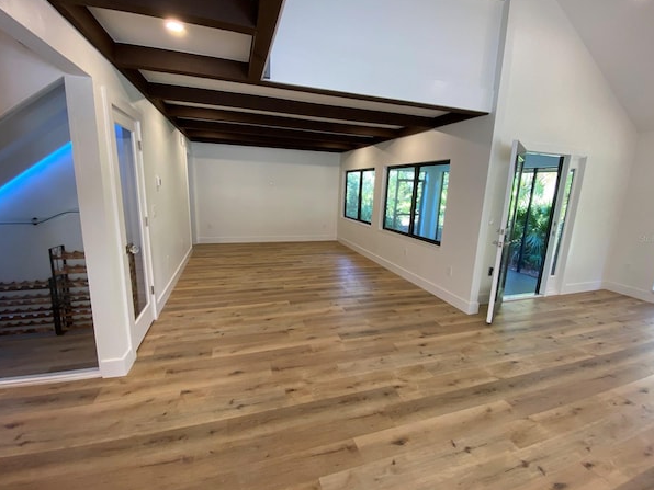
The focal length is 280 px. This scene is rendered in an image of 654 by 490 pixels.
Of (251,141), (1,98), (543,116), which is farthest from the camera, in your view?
(251,141)

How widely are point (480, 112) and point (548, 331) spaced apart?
8.28 feet

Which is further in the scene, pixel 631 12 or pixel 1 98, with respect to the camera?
pixel 631 12

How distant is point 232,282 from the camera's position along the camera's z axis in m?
4.31

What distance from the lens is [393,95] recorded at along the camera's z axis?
9.00ft

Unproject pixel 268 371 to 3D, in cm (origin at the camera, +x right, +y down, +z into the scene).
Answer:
(-47, 102, 232)

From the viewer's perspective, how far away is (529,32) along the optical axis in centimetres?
301

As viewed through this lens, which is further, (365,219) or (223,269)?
(365,219)

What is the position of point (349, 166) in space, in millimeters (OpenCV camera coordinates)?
(550, -1928, 6790)

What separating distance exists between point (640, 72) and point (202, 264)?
22.1ft

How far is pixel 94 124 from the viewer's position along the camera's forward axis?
1851 mm

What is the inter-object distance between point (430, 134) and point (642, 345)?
3337 mm

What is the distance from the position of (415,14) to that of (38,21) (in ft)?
9.04

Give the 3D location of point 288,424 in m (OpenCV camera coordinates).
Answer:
(-0.24, 1.13, 1.81)

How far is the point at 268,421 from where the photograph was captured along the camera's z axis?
72.2 inches

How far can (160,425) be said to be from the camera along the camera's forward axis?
5.85ft

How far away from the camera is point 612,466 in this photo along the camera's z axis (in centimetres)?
160

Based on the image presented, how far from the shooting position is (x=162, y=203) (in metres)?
3.54

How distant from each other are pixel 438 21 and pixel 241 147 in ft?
16.6

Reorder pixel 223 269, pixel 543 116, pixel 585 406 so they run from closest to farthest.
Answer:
pixel 585 406 → pixel 543 116 → pixel 223 269

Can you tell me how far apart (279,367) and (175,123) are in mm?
4035

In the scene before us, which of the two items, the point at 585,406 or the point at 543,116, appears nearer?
the point at 585,406

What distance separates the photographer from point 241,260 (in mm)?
5516
